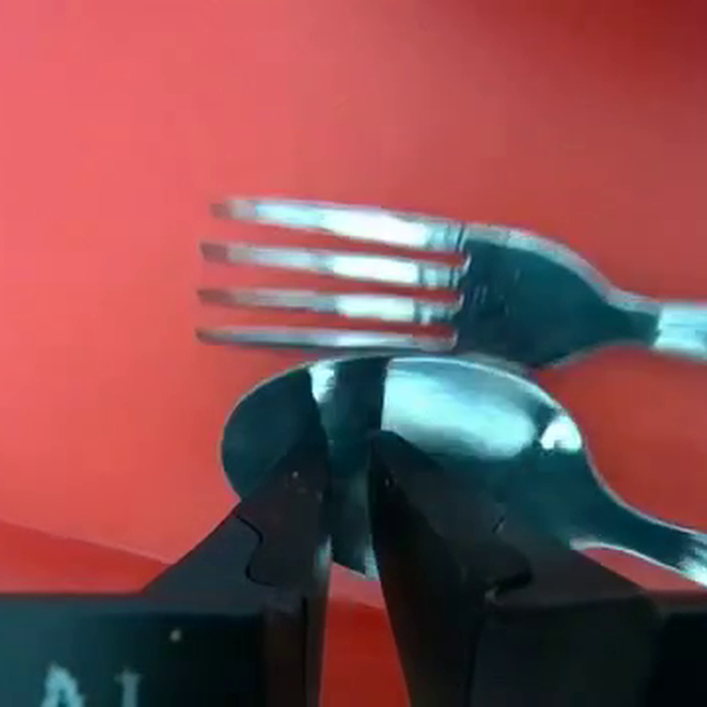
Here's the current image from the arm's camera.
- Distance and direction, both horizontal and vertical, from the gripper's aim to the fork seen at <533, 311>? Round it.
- You'd go 3 cm right and 3 cm up.
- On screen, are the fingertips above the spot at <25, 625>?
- Yes.
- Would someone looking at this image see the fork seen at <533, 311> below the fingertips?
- No.
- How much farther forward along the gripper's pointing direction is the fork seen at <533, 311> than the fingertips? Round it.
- 1 cm more.
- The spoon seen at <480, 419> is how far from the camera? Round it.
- Its depth is about 11 cm.
